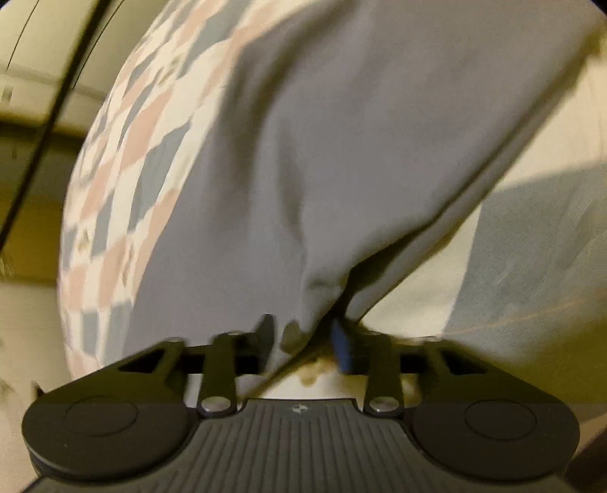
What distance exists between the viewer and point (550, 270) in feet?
0.258

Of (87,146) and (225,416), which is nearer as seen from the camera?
(225,416)

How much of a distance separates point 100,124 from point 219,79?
703 millimetres

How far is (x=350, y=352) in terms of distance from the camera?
0.089 meters

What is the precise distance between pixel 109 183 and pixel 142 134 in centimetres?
14.0

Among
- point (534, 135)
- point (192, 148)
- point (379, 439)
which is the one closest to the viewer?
point (379, 439)

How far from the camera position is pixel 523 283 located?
0.085m

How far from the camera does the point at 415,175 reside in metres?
0.104

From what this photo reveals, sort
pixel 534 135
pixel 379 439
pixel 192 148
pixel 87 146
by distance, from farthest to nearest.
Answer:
1. pixel 87 146
2. pixel 192 148
3. pixel 534 135
4. pixel 379 439

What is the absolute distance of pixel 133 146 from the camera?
0.357 meters

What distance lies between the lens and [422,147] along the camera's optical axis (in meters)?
0.103

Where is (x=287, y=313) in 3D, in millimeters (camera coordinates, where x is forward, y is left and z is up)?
(138, 10, -25)

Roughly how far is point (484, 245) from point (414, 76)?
0.264ft

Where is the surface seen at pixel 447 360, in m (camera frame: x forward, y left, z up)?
(0.076, -0.044, -0.030)

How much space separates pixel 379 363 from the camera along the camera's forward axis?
7.7cm

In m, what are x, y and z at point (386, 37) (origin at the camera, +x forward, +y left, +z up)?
(0.106, -0.041, 0.114)

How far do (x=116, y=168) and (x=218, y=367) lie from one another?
1.590 ft

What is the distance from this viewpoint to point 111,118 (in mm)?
527

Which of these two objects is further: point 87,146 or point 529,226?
point 87,146

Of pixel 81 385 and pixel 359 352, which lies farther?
pixel 359 352

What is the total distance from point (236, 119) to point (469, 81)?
13.5cm

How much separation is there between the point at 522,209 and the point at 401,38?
0.330 feet

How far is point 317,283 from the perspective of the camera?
0.408 ft
